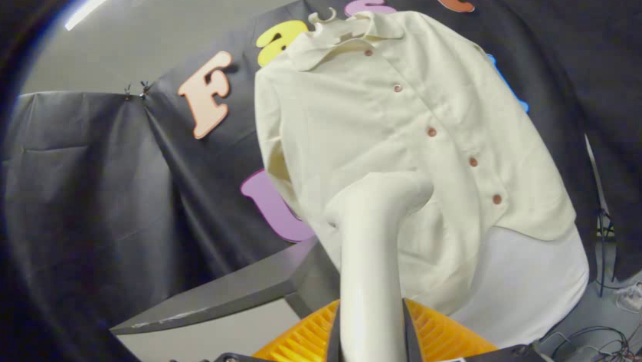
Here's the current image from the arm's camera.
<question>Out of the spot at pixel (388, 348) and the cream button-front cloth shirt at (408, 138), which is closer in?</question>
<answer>spot at pixel (388, 348)</answer>
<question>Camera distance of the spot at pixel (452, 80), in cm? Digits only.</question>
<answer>35</answer>
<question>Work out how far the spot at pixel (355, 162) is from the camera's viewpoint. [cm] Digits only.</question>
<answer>36</answer>
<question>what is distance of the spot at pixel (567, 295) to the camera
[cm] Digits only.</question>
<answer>21</answer>
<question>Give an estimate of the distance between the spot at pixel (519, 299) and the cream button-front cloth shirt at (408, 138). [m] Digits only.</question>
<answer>0.34</answer>
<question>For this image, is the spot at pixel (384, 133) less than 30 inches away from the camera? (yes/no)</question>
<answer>Yes.</answer>
